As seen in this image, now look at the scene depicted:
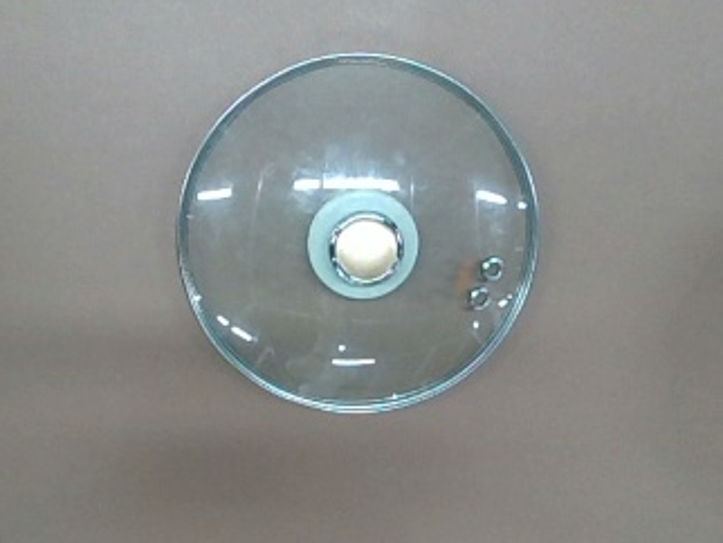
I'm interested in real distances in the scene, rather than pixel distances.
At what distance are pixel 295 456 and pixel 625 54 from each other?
1.133 ft

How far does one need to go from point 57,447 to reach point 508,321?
0.322m

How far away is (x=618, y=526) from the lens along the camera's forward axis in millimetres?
626

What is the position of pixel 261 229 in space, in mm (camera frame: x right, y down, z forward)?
(-67, -27, 575)

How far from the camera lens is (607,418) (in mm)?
613

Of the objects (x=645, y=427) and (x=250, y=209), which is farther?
(x=645, y=427)

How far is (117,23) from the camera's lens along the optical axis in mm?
548

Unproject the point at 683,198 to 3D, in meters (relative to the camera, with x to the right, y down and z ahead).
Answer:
(0.213, -0.048, 0.594)

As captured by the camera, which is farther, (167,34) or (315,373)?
(315,373)

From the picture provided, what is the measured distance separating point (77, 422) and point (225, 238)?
16.5cm

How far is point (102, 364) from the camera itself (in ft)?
1.906

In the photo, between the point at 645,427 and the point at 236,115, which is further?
the point at 645,427

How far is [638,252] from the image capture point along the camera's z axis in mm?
597

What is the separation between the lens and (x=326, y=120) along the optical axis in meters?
0.567

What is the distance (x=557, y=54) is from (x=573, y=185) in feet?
0.278

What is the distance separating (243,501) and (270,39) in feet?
1.031

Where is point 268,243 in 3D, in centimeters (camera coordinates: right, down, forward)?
(-6.3, -1.8, 57.7)

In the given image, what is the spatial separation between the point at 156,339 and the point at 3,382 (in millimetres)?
110

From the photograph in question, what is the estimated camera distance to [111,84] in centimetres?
55.4

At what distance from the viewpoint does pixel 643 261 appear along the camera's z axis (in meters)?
0.599

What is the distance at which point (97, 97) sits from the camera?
0.554 m
